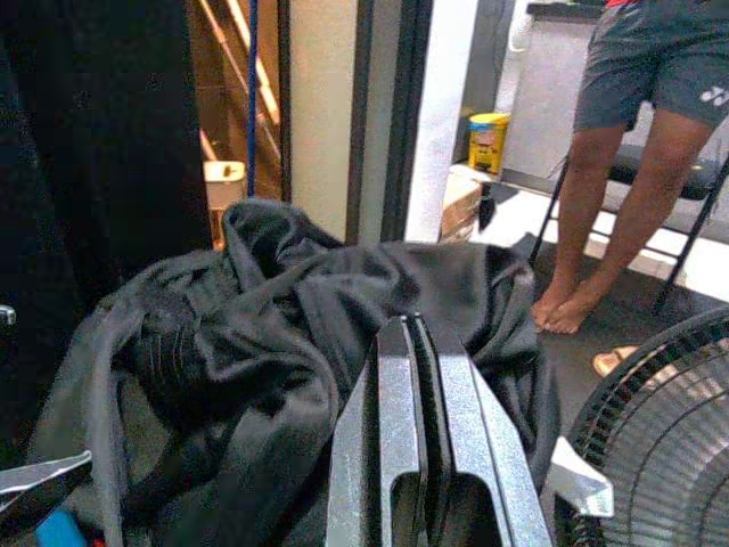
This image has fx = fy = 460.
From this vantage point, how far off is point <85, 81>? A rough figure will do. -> 12 in
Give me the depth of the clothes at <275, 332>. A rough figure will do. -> 9 in
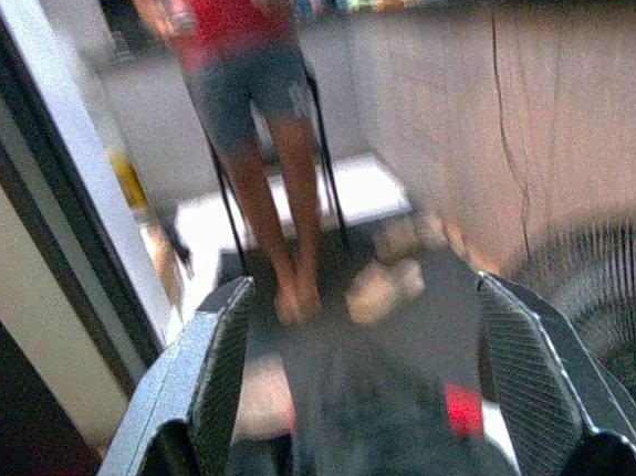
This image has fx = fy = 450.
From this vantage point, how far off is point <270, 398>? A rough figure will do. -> 45 in
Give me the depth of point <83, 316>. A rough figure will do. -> 35 in
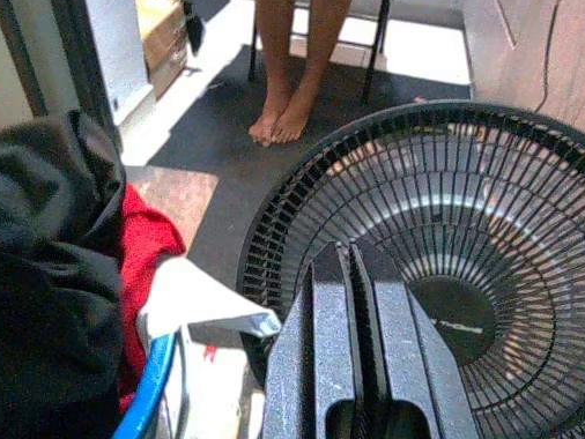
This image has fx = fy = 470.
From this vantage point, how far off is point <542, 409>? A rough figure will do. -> 14 in
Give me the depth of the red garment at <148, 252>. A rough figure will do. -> 13 in
